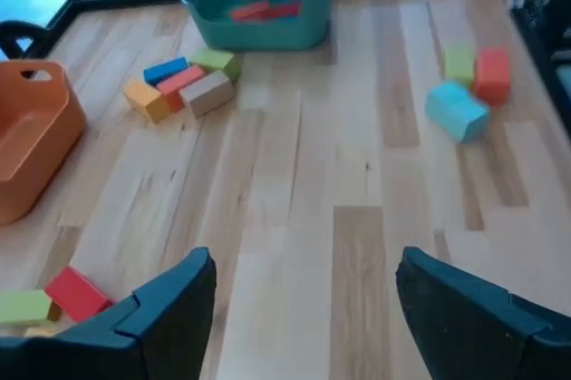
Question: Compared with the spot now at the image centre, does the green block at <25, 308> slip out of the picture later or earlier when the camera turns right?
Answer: Earlier

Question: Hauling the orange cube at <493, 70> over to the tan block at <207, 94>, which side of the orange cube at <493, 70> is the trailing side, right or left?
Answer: Right

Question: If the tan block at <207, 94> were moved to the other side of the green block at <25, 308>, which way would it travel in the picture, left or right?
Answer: Left

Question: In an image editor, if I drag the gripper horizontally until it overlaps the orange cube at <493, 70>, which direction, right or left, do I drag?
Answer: Right

